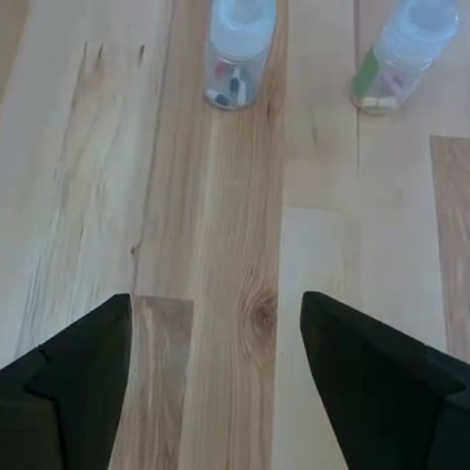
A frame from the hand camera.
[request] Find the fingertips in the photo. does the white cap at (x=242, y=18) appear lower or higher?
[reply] higher
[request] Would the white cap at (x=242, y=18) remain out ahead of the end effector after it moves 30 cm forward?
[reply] no
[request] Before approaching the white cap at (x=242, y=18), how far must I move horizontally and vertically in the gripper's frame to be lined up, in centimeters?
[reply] right by 2.1 cm; up by 8.7 cm
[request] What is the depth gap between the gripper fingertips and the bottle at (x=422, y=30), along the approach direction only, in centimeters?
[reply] about 13.3 cm
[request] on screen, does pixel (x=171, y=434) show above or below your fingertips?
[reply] below
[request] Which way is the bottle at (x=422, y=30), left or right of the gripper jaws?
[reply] right
